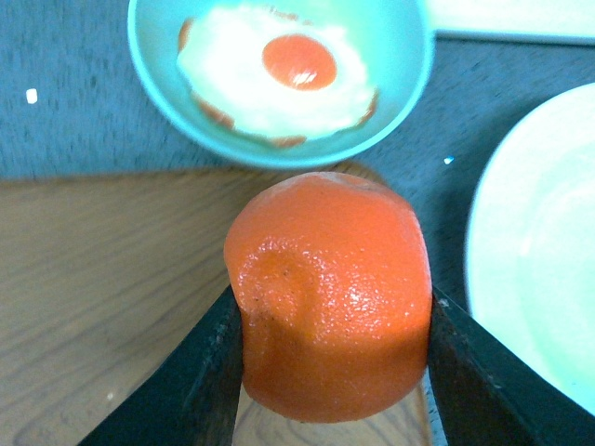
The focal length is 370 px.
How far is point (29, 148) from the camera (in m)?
0.18
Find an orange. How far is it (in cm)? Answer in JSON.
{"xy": [329, 293], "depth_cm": 8.3}
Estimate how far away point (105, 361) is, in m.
0.16
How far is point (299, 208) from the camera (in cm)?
9.1
